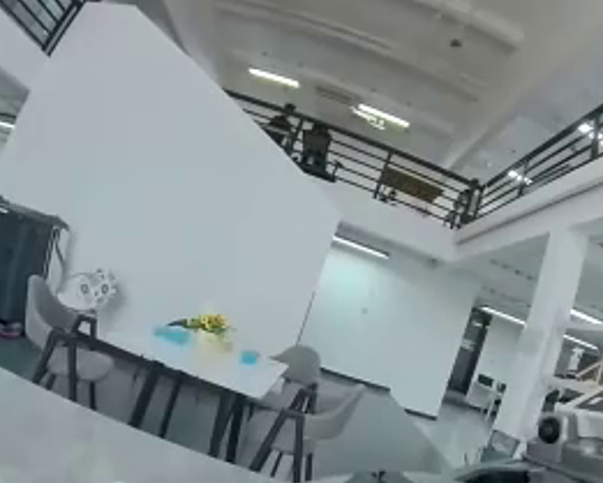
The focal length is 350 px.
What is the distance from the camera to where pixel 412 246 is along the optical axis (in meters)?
4.654

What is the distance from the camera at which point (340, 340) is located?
548.5cm

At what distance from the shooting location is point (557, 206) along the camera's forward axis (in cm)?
247.2

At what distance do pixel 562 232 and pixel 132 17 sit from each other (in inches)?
198.05

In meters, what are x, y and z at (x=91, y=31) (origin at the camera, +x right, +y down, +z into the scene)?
(-2.564, -2.545, 3.825)

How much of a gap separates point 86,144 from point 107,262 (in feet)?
4.201

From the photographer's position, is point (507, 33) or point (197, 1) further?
point (197, 1)

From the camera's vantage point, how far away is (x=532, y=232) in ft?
9.108

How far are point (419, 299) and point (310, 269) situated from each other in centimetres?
303.1

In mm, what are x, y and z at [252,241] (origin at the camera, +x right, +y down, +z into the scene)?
(-453, -4, 3312)

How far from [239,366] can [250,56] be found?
8.107m

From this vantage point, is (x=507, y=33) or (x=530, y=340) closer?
(x=530, y=340)

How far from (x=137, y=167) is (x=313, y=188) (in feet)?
5.699

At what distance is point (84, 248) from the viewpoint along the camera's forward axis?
3.270 m

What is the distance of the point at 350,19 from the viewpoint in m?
5.994

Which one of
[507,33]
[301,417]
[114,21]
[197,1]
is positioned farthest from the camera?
[197,1]

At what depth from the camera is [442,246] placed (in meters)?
4.656

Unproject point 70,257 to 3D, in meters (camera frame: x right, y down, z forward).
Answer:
(-2.260, 0.094, 3.247)

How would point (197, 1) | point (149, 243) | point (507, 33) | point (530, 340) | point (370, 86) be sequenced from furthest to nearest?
1. point (370, 86)
2. point (197, 1)
3. point (507, 33)
4. point (149, 243)
5. point (530, 340)

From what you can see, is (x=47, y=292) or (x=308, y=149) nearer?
(x=47, y=292)

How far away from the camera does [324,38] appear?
259.13 inches

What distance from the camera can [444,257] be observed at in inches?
182.07

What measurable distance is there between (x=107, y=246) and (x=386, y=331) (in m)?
4.187
